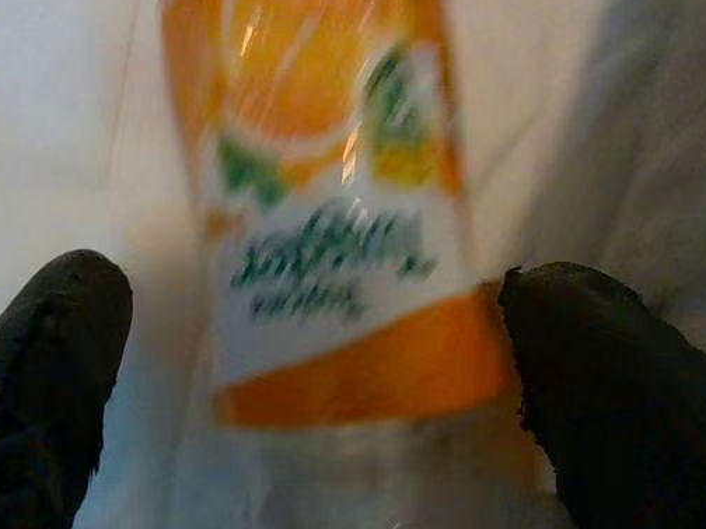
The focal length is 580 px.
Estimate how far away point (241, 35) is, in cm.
8.9
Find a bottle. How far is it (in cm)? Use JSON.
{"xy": [360, 343], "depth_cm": 8.4}
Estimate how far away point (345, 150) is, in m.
0.09
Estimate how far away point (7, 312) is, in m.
0.07
